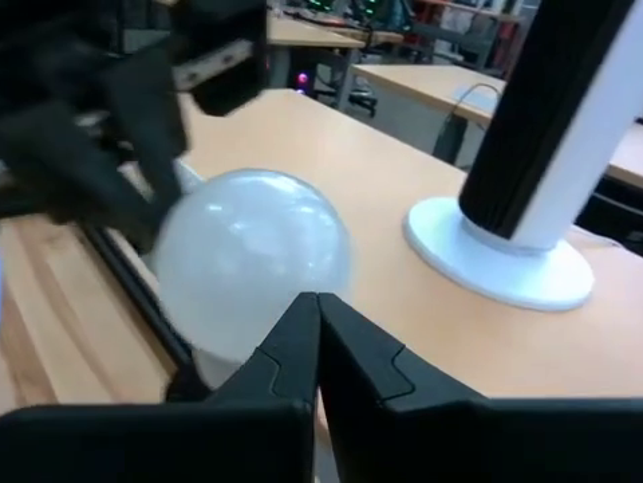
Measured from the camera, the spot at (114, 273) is 50 centimeters away.
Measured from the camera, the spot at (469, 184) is 68 centimeters away.
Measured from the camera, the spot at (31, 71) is 16 centimeters away.
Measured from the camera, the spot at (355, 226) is 72 centimeters away.
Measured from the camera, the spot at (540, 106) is 57 centimeters away.
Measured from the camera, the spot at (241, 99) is 23 centimeters away.
